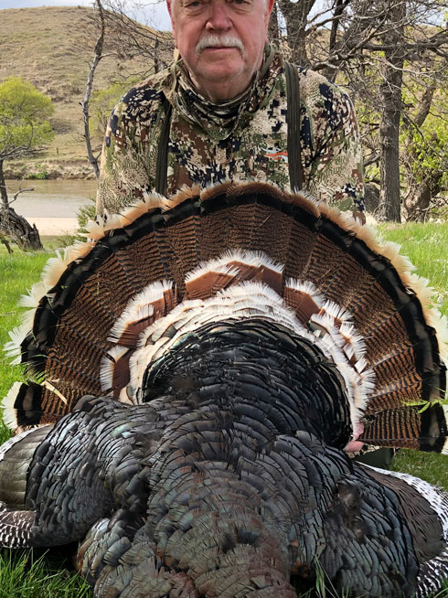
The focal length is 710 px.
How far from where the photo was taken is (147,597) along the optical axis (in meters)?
1.97

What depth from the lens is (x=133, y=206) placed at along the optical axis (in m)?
3.10

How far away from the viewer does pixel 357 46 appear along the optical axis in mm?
13213

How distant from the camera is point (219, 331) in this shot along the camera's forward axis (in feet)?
9.54

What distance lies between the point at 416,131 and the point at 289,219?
56.2 ft

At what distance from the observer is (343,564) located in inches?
86.4

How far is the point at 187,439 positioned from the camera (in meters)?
2.27

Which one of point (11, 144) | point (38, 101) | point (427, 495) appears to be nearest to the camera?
point (427, 495)

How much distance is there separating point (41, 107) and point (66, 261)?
5513cm

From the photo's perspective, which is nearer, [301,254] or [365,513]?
[365,513]

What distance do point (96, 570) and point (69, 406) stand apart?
3.39 feet

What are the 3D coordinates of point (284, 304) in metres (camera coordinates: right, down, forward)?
(0.27, 0.03, 3.13)

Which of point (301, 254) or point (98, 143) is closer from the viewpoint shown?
point (301, 254)

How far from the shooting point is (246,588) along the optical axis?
6.10ft

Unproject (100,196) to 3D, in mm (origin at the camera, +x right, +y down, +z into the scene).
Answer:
(-716, -585, 4164)

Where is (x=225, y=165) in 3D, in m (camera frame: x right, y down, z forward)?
(0.01, -0.69, 3.81)

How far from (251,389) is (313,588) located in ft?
2.39

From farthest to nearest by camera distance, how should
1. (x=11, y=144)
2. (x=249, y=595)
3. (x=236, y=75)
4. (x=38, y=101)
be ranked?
(x=38, y=101) → (x=11, y=144) → (x=236, y=75) → (x=249, y=595)

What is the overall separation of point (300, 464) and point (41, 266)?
7.47 meters

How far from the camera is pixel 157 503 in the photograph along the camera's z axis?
2106 mm

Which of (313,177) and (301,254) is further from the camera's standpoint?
(313,177)

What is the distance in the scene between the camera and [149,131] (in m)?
3.85

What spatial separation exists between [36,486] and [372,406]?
1.46 meters
